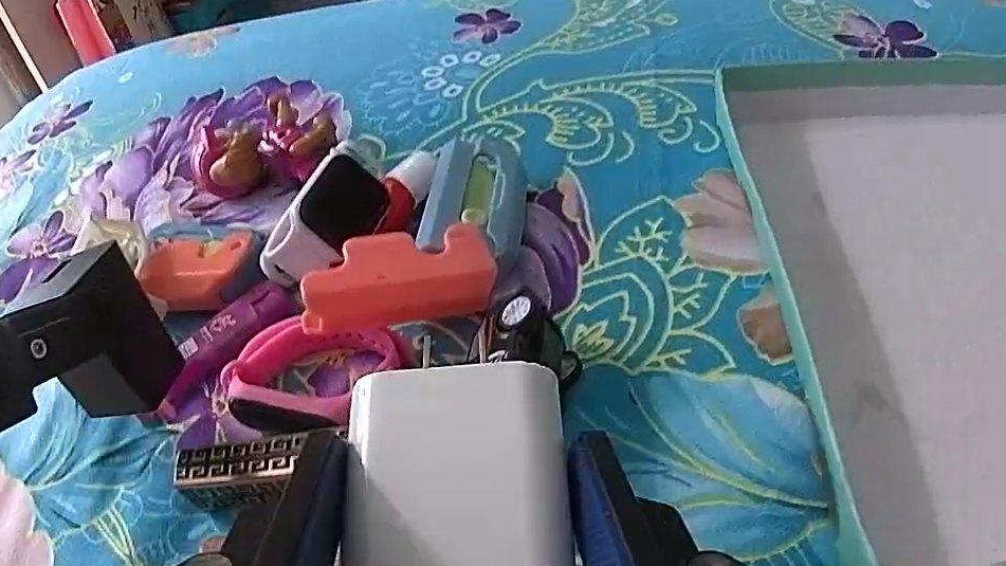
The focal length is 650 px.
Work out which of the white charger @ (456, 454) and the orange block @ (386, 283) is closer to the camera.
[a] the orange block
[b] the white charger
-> b
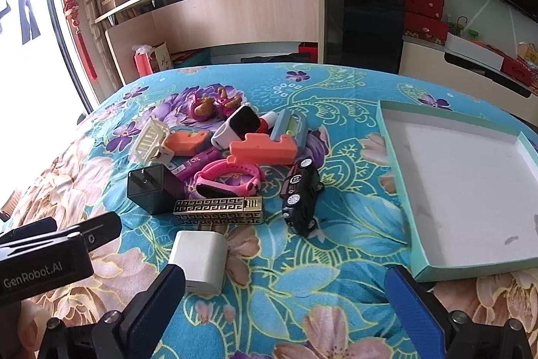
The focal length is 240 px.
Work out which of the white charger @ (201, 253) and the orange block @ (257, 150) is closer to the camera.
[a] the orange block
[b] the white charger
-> b
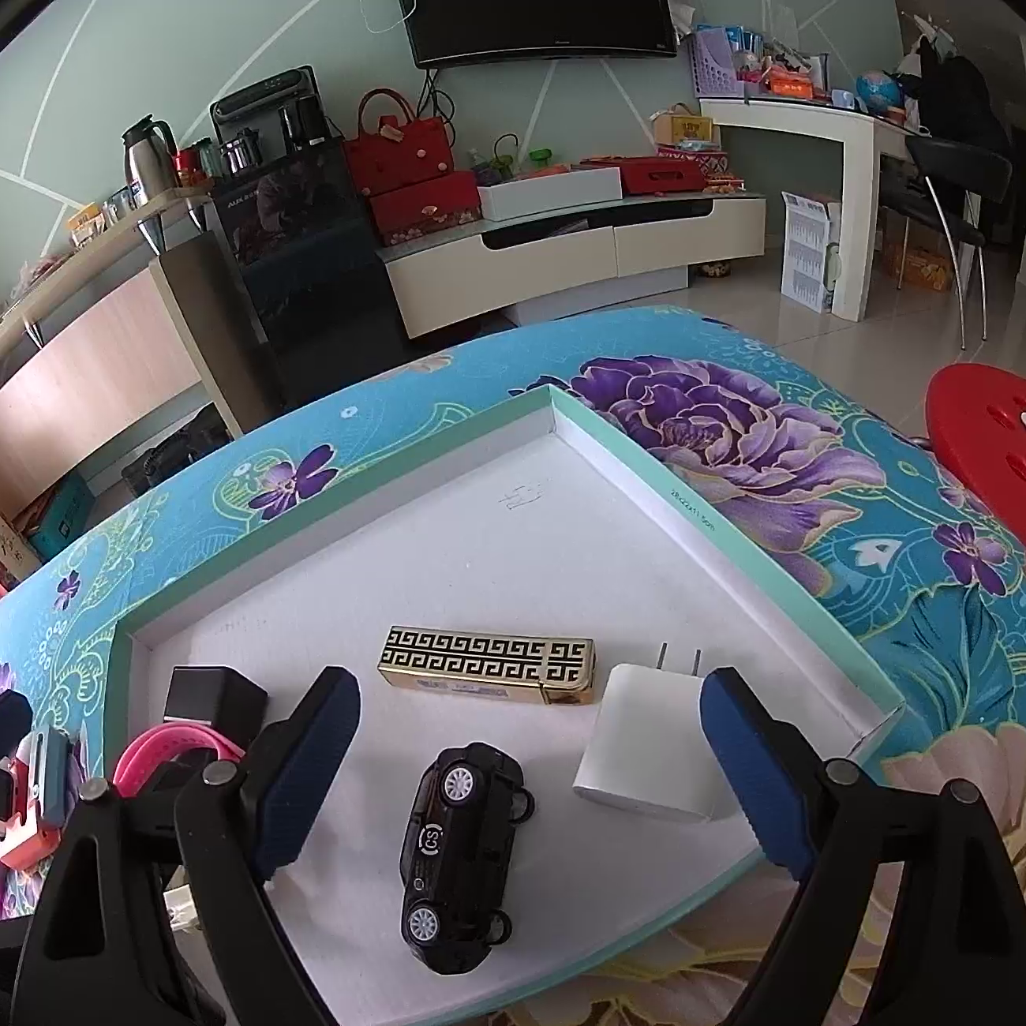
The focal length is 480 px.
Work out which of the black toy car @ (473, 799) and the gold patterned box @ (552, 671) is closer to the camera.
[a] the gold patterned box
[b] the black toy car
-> b
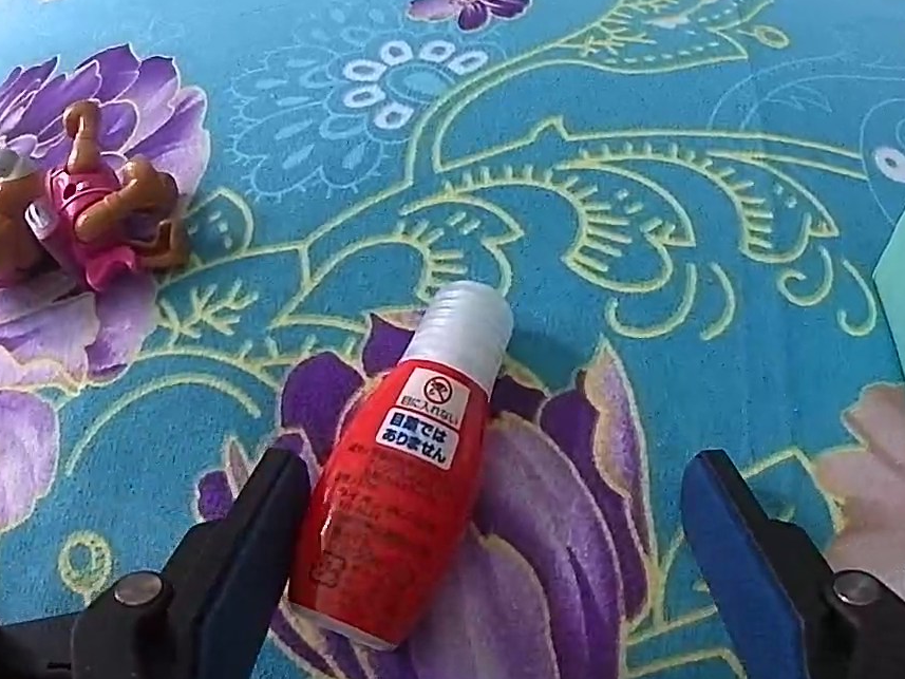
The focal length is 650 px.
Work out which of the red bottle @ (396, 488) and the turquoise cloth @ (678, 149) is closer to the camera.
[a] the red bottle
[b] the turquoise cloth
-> a
